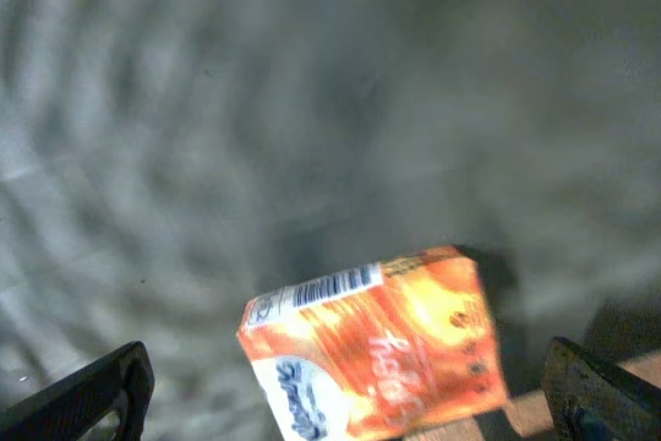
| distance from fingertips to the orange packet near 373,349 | 0.017 meters. |
